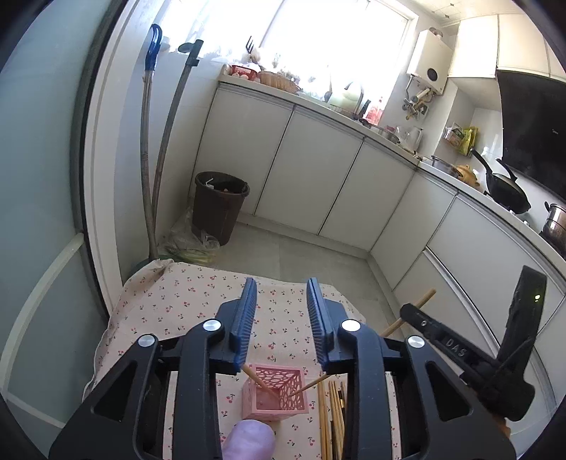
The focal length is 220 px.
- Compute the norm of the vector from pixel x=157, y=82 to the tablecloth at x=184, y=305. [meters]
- ~0.551 m
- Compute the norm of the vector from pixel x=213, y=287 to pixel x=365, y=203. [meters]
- ~1.023 m
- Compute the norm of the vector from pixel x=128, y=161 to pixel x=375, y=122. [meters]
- ~1.667 m
